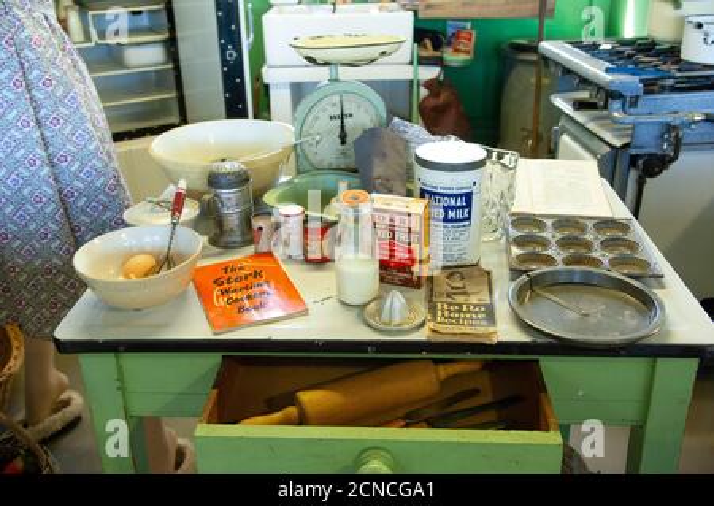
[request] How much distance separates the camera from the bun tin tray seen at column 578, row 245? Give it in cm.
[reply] Estimated at 182.2 cm.
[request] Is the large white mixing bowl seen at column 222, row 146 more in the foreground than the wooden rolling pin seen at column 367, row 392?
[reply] No.
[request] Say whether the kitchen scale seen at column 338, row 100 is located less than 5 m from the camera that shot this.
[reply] Yes.
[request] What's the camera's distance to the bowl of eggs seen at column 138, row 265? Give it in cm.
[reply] The bowl of eggs seen at column 138, row 265 sits about 169.5 cm away.
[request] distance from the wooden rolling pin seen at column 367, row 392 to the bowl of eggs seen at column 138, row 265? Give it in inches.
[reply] roughly 16.1 in
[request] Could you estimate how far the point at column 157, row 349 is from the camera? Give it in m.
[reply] 1.613 m or so.
